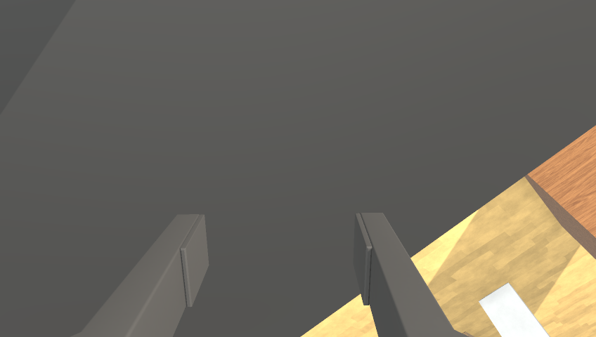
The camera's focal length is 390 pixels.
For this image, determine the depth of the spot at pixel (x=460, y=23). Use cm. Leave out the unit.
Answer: 24.1
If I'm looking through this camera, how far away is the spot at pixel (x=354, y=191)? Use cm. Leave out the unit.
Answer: 31.0
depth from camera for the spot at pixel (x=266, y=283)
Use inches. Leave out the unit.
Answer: 14.1
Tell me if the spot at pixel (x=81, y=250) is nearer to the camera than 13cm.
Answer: no
